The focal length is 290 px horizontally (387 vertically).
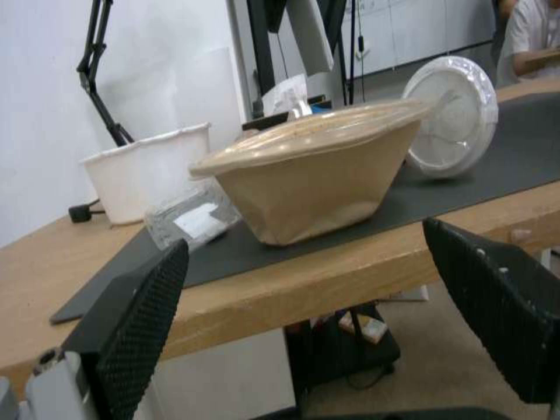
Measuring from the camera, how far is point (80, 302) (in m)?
0.242

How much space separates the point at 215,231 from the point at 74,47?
2.429 ft

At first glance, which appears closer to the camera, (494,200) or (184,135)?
(494,200)

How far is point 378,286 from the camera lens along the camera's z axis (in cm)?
18.9

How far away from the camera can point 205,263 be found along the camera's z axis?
0.795 feet

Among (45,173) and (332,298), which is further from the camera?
(45,173)

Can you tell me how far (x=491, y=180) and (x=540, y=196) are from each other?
0.045 metres

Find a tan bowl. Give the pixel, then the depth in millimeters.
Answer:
(310, 170), 192 millimeters

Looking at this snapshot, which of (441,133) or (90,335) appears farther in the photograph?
(441,133)

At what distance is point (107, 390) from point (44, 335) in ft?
0.679

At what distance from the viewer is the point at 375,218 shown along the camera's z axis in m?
0.240

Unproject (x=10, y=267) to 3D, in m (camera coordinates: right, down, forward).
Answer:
(-0.402, 0.057, 0.412)

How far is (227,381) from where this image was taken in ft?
3.208

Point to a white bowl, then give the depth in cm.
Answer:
(146, 172), 43.2 cm

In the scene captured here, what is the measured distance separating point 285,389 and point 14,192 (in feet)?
3.118

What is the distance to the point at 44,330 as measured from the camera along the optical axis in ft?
0.734

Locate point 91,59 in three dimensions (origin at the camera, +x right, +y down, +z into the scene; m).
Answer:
(-0.426, -0.264, 0.623)

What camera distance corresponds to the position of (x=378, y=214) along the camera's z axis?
0.245 metres

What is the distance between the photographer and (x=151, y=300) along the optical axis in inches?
3.57
